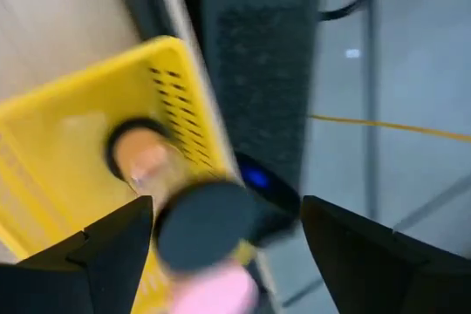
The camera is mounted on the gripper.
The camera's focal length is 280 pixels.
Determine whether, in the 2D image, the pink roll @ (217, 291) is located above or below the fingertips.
below
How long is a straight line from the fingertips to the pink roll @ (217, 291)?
5.7 centimeters
